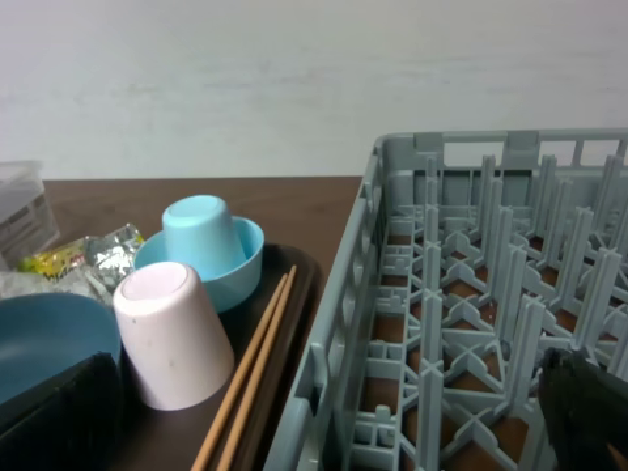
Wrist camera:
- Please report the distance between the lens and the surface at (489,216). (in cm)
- Close to 40.6 centimeters.
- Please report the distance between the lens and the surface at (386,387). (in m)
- The camera is 0.286 meters from the surface at (386,387).
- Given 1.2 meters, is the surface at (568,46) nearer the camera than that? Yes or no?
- Yes.
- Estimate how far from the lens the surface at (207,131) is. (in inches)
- About 24.8 inches.
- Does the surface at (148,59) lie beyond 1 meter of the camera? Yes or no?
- No.
